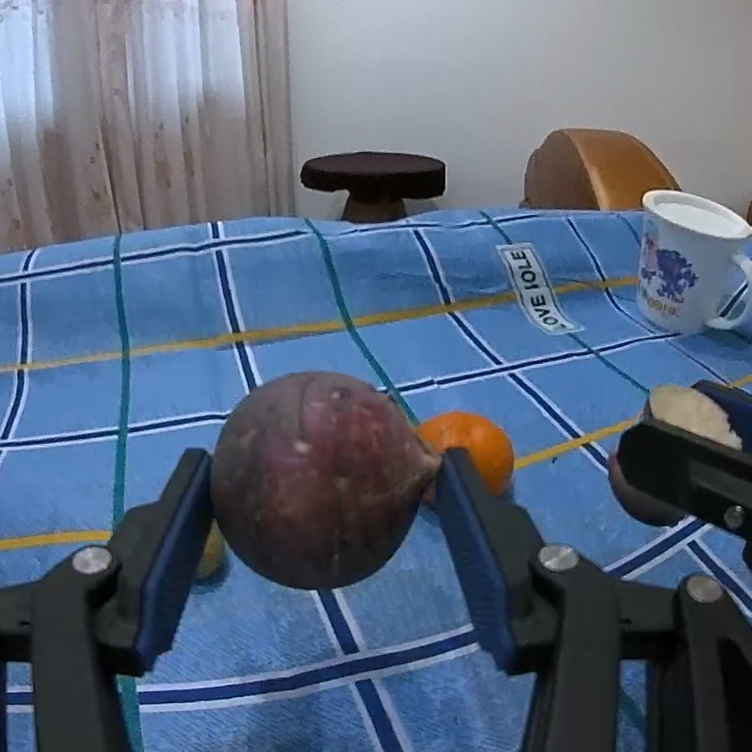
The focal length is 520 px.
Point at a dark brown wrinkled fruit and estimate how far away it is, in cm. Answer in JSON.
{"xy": [323, 473], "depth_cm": 9.6}
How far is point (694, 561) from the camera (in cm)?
16.3
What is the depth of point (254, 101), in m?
2.058
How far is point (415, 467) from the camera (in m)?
0.109
